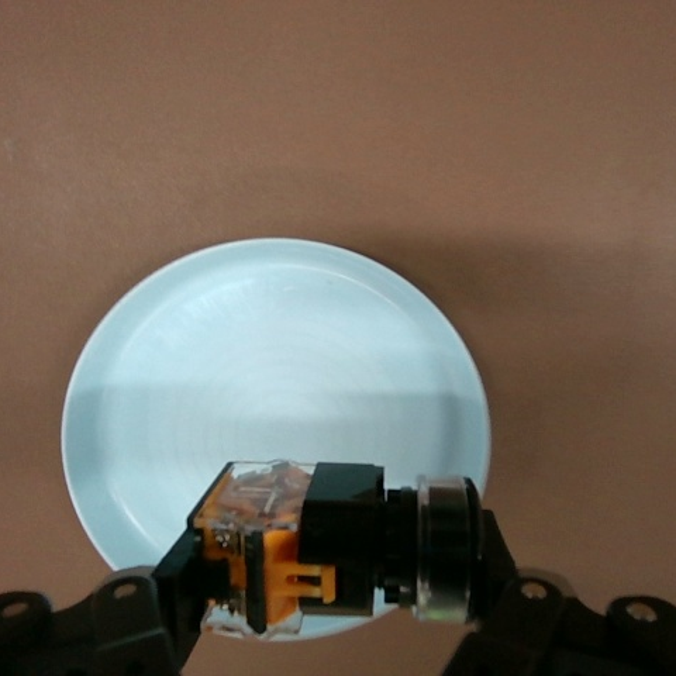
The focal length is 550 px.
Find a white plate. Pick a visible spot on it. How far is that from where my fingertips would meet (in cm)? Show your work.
Where the fingertips would meet: pixel (344, 550), depth ≈ 16.4 cm
White plate: pixel (259, 348), depth ≈ 24.6 cm
Ahead = object depth - fingertip depth = 24.6 - 16.4 = 8.2 cm
Right of the fingertips ≈ -4.3 cm
Down from the fingertips ≈ -6.0 cm
Straight-line distance = √(ahead² + right² + down²) = √(8.2² + (-4.3)² + (-6.0)²) = 11.0 cm
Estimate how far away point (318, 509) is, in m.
0.124
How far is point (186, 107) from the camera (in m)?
0.230
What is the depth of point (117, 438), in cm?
24.5
